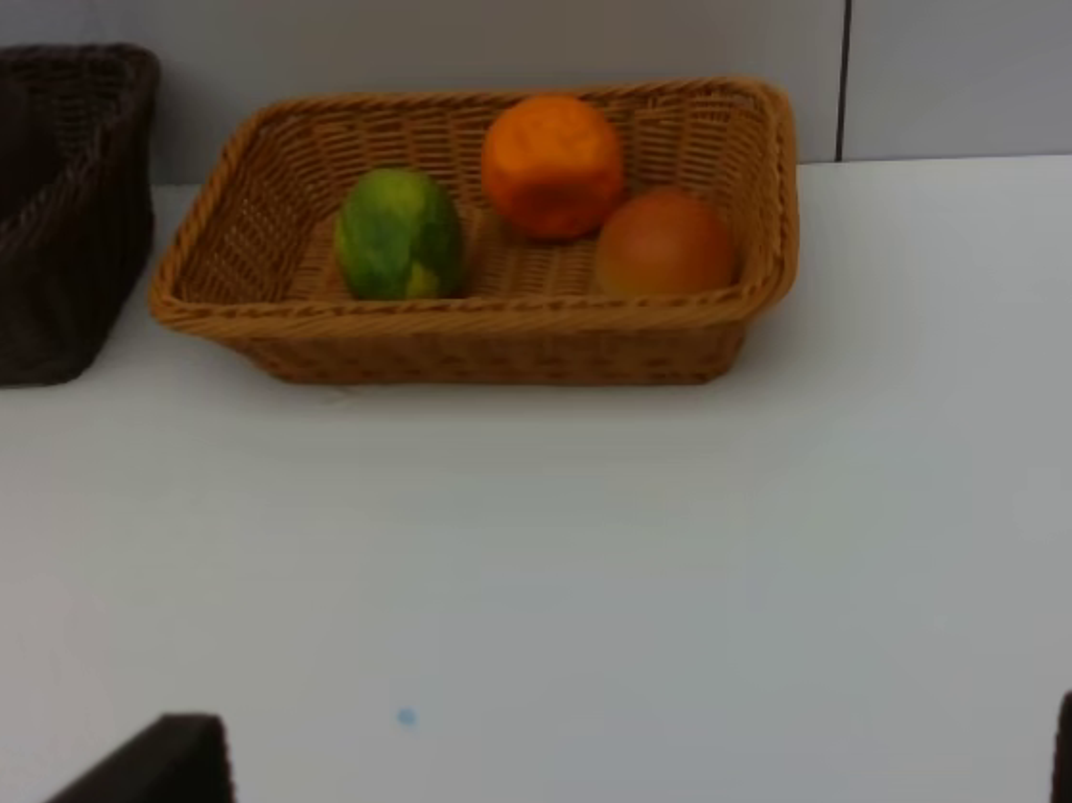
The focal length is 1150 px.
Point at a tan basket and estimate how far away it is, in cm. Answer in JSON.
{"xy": [248, 278], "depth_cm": 57.8}
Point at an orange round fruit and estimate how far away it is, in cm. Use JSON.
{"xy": [551, 161], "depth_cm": 56.8}
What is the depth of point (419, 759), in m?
0.421
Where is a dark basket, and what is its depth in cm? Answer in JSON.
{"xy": [69, 257], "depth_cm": 53.9}
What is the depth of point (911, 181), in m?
0.635
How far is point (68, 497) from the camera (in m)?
0.521
